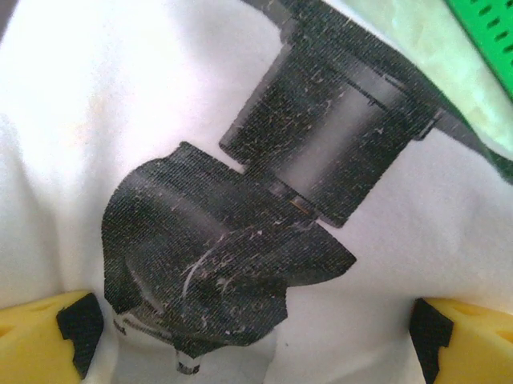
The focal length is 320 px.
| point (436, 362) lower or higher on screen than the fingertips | Lower |
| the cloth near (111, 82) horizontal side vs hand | Left |
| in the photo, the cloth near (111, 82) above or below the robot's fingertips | Above |
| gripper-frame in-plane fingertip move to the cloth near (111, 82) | Left 4.3 cm, then up 6.1 cm |
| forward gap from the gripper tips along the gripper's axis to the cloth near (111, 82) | 2.8 cm |
